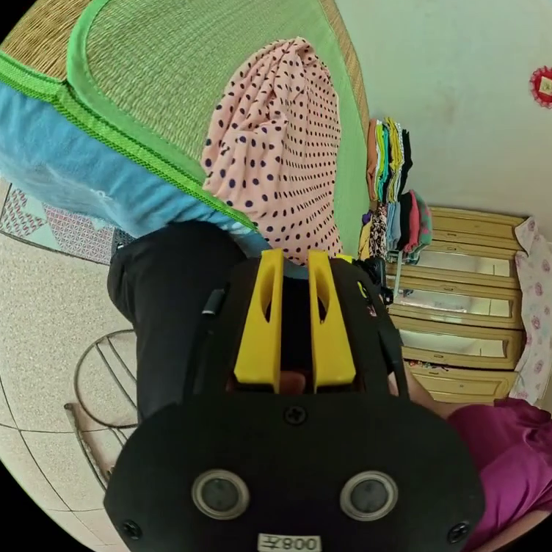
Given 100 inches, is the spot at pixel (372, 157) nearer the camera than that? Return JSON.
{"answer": true}
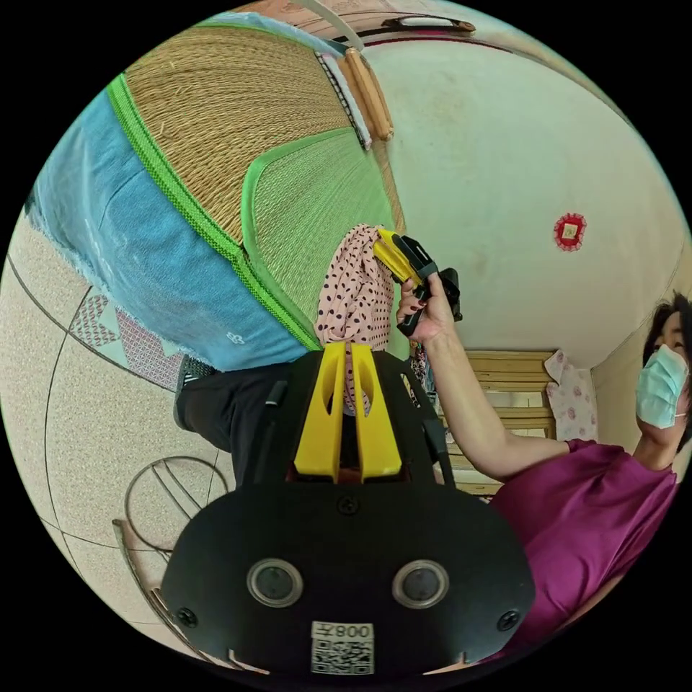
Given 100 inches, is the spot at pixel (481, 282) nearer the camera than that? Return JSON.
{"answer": true}
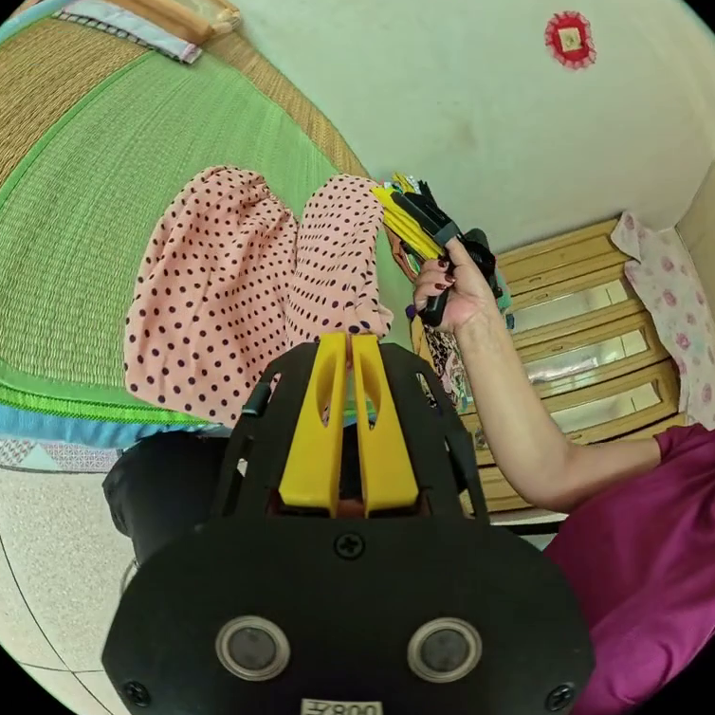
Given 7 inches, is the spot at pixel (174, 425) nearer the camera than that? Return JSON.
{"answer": false}
